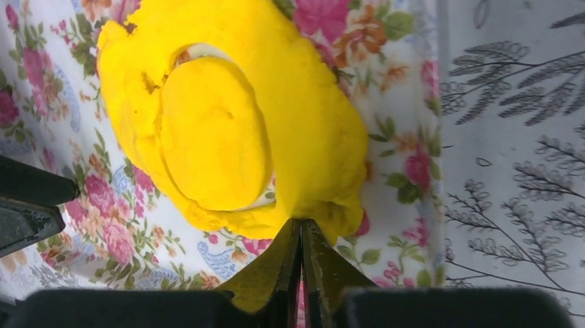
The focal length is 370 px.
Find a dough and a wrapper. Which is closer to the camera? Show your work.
Dough: at (314, 119), depth ≈ 12.9 cm
Wrapper: at (211, 138), depth ≈ 15.0 cm
Depths: 12.9 < 15.0
Answer: dough
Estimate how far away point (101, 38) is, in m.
0.171
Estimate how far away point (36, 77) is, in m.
0.226
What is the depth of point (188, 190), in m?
0.166
